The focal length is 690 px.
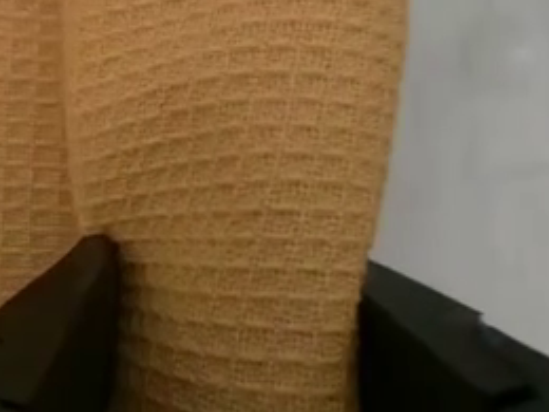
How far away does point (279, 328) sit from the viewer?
0.280 feet

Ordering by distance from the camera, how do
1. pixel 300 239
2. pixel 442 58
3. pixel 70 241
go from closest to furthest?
pixel 300 239
pixel 70 241
pixel 442 58

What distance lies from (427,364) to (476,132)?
0.082m

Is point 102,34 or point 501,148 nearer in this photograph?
point 102,34

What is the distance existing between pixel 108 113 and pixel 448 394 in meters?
0.056

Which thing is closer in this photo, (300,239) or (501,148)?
(300,239)

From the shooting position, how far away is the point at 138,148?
9.2 cm

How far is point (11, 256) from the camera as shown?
0.106m

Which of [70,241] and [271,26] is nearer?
[271,26]

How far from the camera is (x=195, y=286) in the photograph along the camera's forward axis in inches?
3.45

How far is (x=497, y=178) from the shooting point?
0.481 ft

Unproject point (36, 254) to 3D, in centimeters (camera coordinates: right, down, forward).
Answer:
(-3.9, 0.8, 10.7)

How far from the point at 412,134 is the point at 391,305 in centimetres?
6.2

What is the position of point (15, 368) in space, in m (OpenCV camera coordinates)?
(-0.024, 0.015, 0.062)

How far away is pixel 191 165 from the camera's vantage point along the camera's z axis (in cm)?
8.8

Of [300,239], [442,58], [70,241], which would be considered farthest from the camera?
[442,58]

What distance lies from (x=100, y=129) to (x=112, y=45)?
0.012 meters

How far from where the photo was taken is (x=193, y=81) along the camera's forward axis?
8.8 centimetres

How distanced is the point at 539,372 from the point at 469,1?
0.314 feet

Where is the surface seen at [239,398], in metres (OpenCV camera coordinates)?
(-0.005, 0.023, 0.086)

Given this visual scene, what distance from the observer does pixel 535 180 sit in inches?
5.92

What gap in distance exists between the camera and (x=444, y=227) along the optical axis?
141 millimetres

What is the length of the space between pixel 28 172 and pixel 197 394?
46 mm
